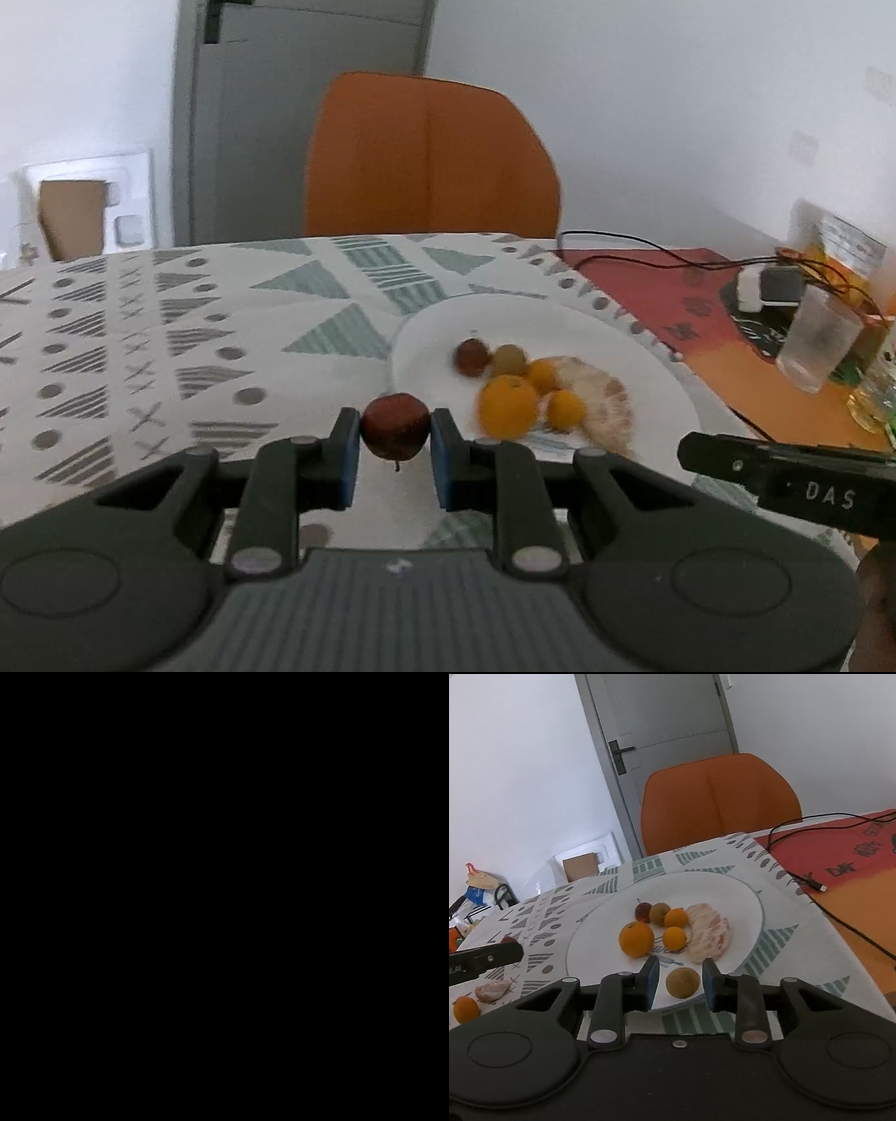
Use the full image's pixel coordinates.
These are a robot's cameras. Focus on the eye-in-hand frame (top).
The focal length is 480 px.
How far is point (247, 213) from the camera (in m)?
1.64
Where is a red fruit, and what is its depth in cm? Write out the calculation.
Position in the image: (472, 356)
Edge pixels: (460, 374), (482, 342)
Size in pixels = sqrt((482 - 460)^2 + (374 - 342)^2) = 39 px
Physical size ≈ 2.7 cm
Distance from the camera = focal length * physical size / size in pixels = 480 * 2.7 / 39 = 33.2 cm
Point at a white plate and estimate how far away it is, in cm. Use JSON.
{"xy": [648, 366], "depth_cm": 31.8}
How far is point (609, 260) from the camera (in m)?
0.60
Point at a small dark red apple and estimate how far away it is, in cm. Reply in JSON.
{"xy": [395, 425], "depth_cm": 13.5}
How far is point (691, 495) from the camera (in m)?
0.07
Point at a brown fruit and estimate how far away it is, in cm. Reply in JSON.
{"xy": [509, 358], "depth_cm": 31.6}
